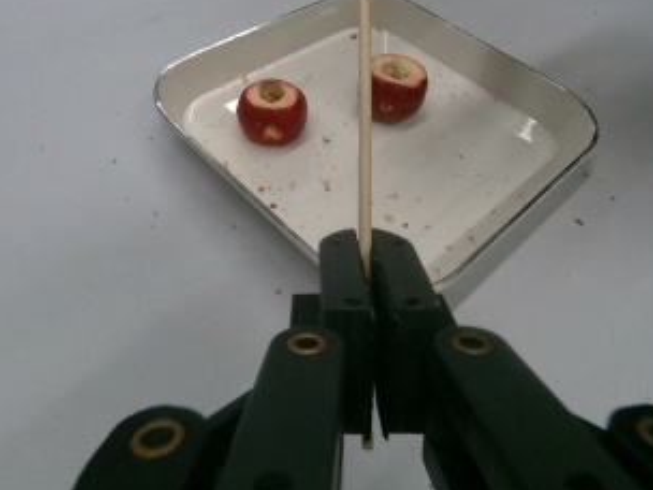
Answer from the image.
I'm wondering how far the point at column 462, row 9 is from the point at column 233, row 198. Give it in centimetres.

20.3 cm

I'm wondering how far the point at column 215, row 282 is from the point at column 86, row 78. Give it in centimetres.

13.4 cm

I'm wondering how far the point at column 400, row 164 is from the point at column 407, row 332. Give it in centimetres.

14.0 cm

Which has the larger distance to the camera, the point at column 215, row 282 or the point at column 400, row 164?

The point at column 400, row 164

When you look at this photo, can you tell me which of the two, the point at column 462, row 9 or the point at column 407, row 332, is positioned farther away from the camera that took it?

The point at column 462, row 9

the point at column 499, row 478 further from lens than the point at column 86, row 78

No

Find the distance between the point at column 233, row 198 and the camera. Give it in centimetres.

18.5 cm

